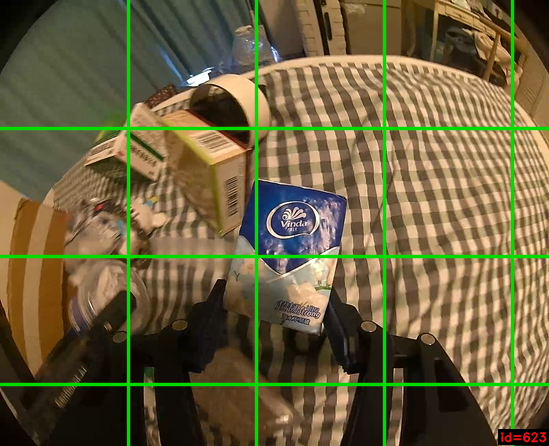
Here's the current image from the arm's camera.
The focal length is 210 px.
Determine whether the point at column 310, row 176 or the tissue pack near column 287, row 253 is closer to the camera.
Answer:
The tissue pack near column 287, row 253
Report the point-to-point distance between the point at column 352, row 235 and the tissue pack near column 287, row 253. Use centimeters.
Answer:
8.7 cm
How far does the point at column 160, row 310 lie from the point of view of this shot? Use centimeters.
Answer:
17.6 cm
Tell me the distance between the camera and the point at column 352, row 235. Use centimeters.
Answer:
16.4 cm
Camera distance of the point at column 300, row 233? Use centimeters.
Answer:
9.9 cm
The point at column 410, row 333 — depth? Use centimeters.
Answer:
12.4 cm
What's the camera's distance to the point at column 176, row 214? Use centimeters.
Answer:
21.0 cm
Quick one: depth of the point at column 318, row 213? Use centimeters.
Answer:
10.0 cm
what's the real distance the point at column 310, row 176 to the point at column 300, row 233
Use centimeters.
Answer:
10.5 cm
